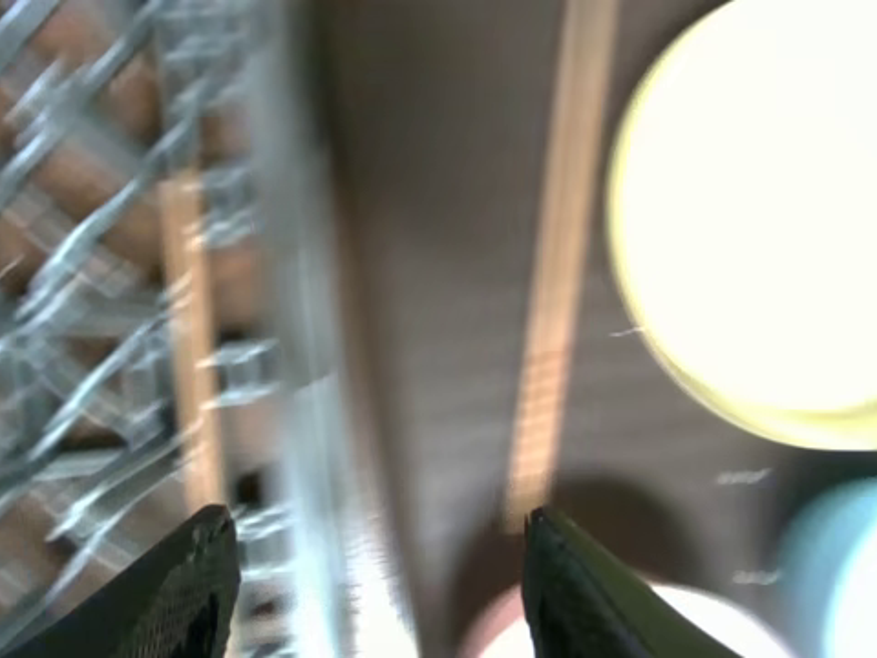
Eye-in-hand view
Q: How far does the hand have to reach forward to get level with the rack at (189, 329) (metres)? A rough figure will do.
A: 0.12 metres
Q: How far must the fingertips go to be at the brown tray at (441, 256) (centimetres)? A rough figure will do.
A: 16 centimetres
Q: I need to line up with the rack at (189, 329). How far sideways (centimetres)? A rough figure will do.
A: 7 centimetres to the left
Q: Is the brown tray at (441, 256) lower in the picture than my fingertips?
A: no
